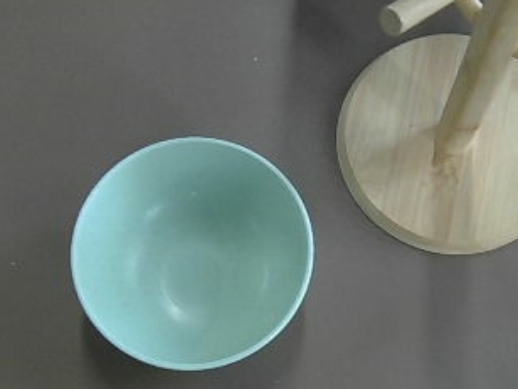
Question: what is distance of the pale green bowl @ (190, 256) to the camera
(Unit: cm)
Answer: 48.0 centimeters

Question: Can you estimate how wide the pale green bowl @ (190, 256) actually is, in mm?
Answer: 133 millimeters

